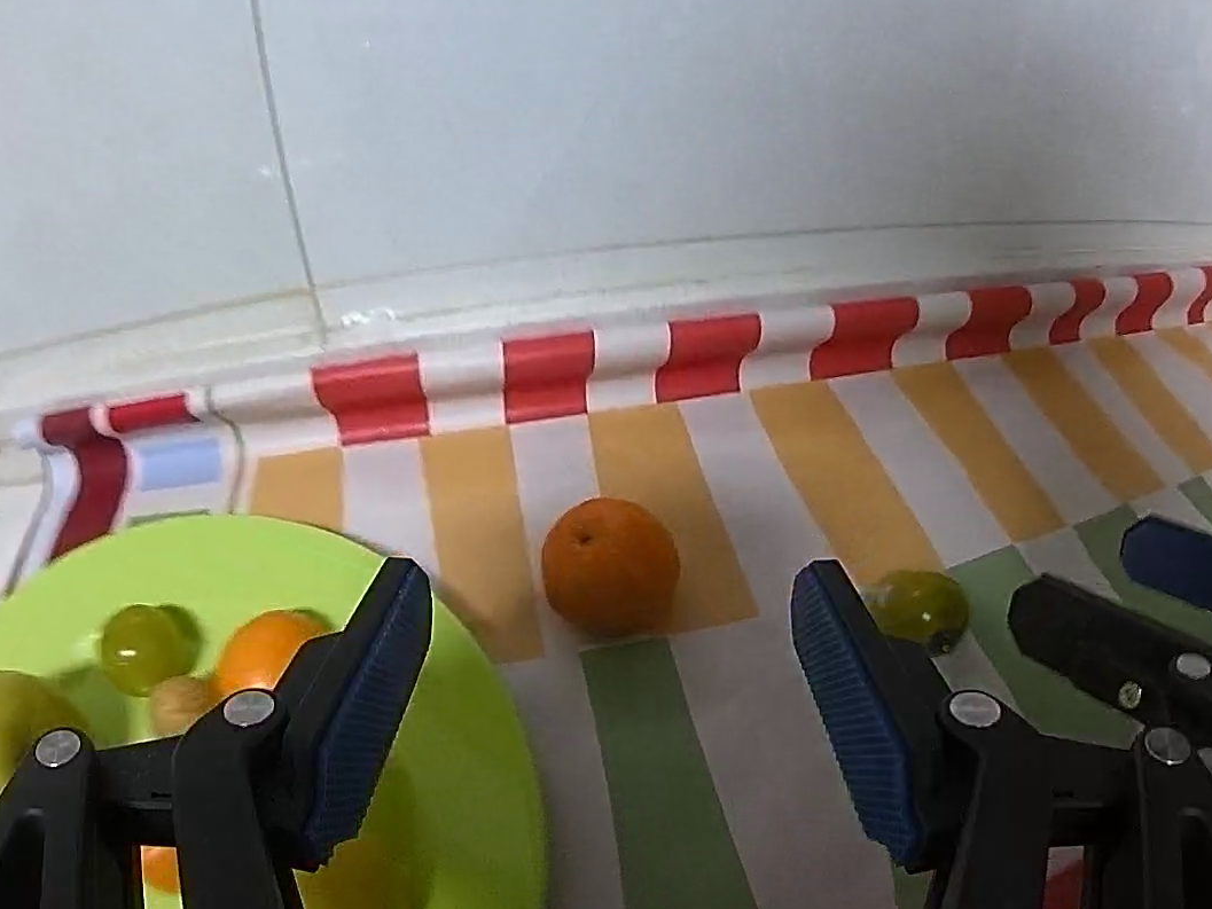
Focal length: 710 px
Tell me how wide the round orange tangerine is. In m, please.
~0.041 m
How far is the round orange tangerine near column 611, row 567 to the bright green round plastic plate near column 460, row 814? In m, please.
~0.080 m
Tell me how far into the scene the bright green round plastic plate sits, measured from the camera. In m, please.
~0.149 m
